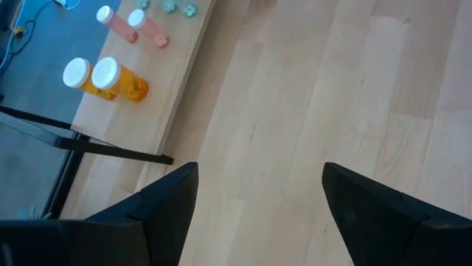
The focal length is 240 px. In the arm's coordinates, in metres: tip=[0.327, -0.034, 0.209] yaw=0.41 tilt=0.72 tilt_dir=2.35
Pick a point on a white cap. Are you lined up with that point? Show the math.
White cap: at (107, 69)
Spot straight below the gripper: (297, 199)
Gap right in the image ≈ -0.225 m
Gap up in the image ≈ 0.165 m
Image right, in the arm's axes = (cos(yaw), sin(yaw)) = (cos(0.41), sin(0.41)) = (0.917, 0.399)
Image up, in the arm's axes = (-sin(yaw), cos(yaw)) = (-0.399, 0.917)
Move = gap right × image right + gap up × image up = -0.225 × (0.917, 0.399) + 0.165 × (-0.399, 0.917) = (-0.272, 0.062) m
Goal = tip + move = (0.327, -0.034) + (-0.272, 0.062) = (0.055, 0.028) m
Length of the move = √((-0.272)² + 0.062²) = 0.279 m
Lined up (within 0.02 m)? 0.279 ≥ 0.02, so no
